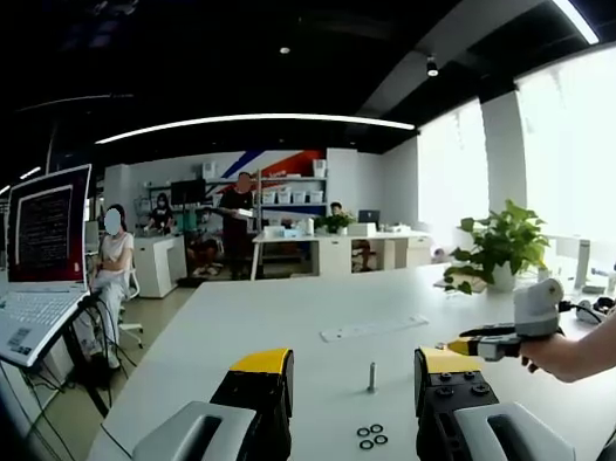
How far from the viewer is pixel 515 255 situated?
62.3cm

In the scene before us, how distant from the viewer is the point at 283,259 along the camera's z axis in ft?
13.963

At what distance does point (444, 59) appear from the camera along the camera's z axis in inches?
81.46

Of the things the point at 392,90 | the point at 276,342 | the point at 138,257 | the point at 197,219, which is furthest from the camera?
the point at 197,219

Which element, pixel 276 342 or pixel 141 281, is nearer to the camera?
pixel 276 342

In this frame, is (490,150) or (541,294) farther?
(490,150)

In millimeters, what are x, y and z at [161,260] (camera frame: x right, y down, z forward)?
(-2002, 368, 2890)

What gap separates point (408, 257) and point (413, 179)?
5.832ft

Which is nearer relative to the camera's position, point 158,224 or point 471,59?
point 471,59

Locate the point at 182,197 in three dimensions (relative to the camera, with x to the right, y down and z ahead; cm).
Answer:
(-205.5, -54.4, 360.9)

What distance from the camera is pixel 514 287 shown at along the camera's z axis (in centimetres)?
69.1

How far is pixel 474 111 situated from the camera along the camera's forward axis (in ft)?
8.124

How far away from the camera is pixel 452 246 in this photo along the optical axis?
3.028 metres

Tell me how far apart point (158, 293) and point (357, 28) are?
3918mm

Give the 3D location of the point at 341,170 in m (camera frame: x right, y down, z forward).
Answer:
(0.653, -1.221, 4.862)

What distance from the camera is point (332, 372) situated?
0.403 meters

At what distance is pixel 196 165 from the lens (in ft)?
15.326

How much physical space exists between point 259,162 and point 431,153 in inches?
127.67

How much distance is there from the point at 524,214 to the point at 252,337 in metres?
0.974

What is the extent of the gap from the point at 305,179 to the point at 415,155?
7.030 ft

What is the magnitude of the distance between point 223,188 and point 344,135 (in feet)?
9.005

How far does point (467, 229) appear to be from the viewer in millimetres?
819

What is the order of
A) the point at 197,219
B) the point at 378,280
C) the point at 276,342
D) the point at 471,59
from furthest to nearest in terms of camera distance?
the point at 197,219, the point at 471,59, the point at 378,280, the point at 276,342
